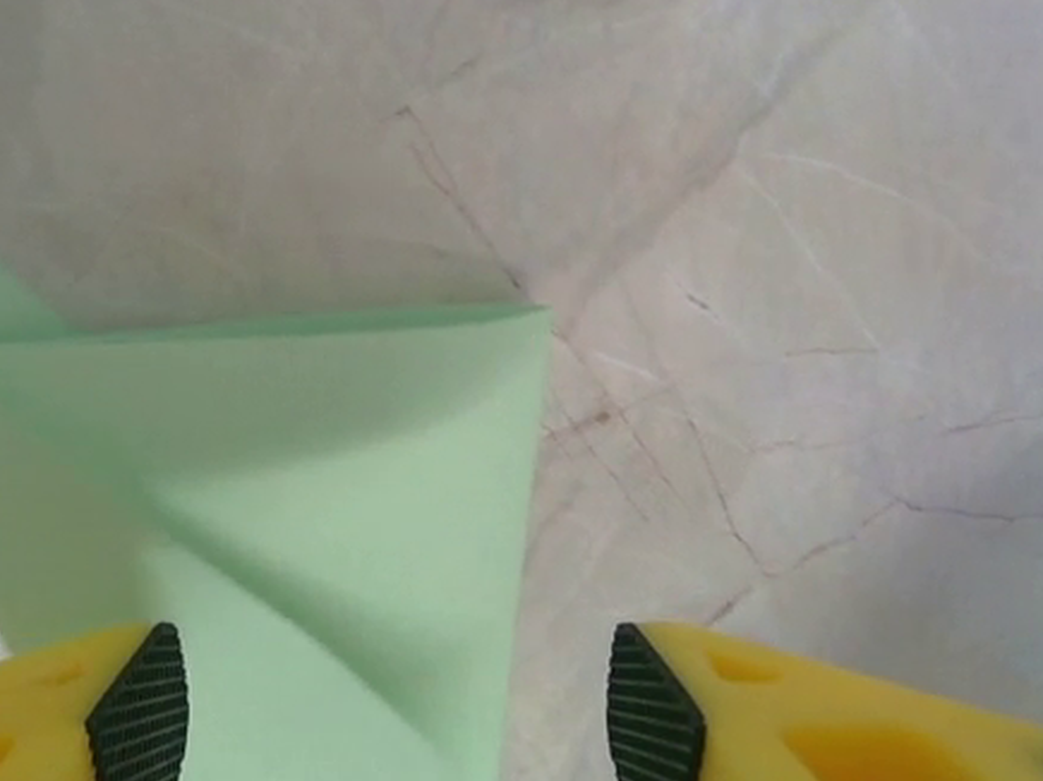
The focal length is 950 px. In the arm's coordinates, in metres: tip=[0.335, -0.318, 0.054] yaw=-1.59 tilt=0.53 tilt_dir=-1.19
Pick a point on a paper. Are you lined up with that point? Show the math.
Paper: at (296, 489)
Going straight down, the gripper lands at: (268, 530)
Offset right in the image: about 0.004 m
Offset up in the image: about 0.005 m
Image right, in the arm's axes = (cos(yaw), sin(yaw)) = (cos(-1.59), sin(-1.59)) = (-0.019, -1.000)
Image up, in the arm's axes = (-sin(yaw), cos(yaw)) = (1.000, -0.019)
Move = offset right * image right + offset up * image up = 0.004 * (-0.019, -1.000) + 0.005 * (1.000, -0.019) = (0.005, -0.004) m
New position = tip + move = (0.335, -0.318) + (0.005, -0.004) = (0.340, -0.322) m
Distance to move = sqrt(0.005^2 + (-0.004)^2) = 0.006 m
Lined up (within 0.02 m)? 0.006 < 0.02, so yes
